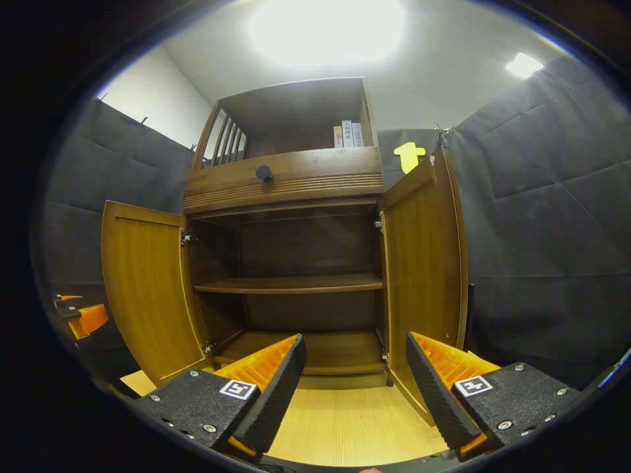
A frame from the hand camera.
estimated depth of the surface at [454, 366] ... 7cm
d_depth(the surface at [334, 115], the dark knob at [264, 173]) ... 31cm
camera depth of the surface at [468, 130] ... 83cm
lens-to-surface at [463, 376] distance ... 6cm
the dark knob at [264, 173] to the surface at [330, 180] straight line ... 16cm
